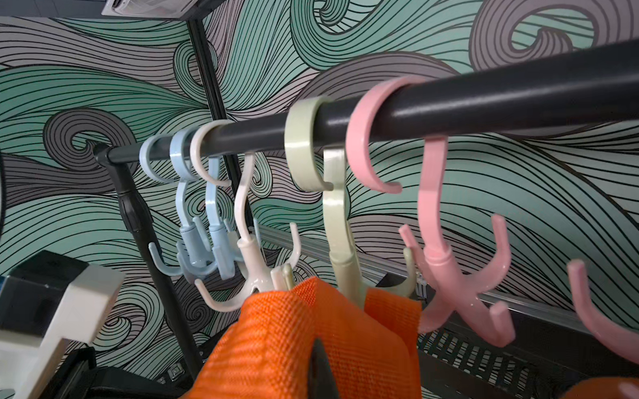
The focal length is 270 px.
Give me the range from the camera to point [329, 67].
19.5 inches

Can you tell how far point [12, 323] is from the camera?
4.9 inches

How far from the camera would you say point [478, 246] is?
17.2 inches

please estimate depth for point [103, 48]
21.4 inches

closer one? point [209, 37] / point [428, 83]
point [428, 83]

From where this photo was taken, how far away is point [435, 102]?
3.6 inches

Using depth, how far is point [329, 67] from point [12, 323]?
19.5 inches

